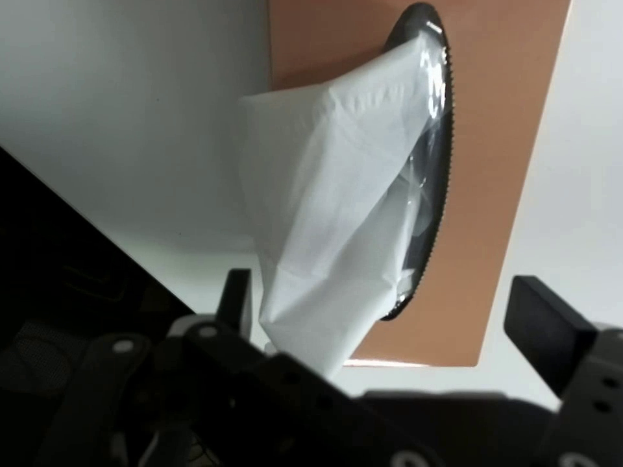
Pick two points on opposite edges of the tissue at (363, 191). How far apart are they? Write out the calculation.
True size ≈ 9.2 cm
Endpoints: (247, 209), (448, 178)
Apparent size = √((448 − 247)² + (209 − 178)²) = 203 px
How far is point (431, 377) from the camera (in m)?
0.459
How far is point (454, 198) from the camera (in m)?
0.220
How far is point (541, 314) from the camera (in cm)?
13.9
